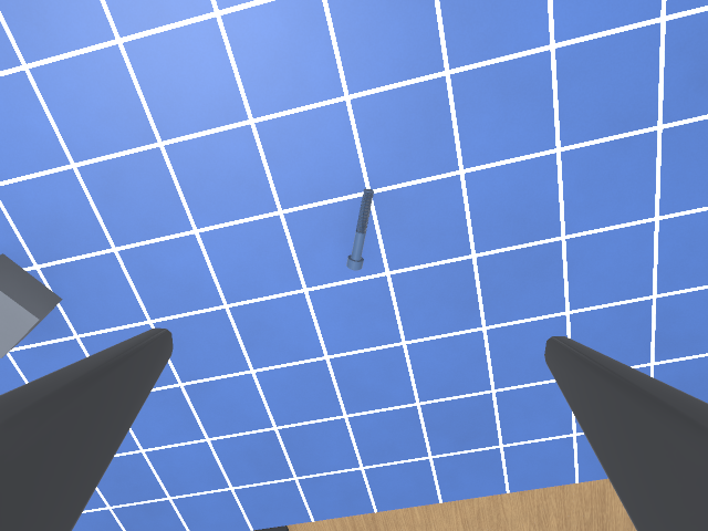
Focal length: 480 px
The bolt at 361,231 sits 0.223 meters from the camera.
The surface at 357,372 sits 0.265 meters from the camera.
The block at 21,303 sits 0.228 meters from the camera.
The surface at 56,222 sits 0.230 meters from the camera.
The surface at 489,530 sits 1.601 meters from the camera.
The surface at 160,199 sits 0.224 meters from the camera.
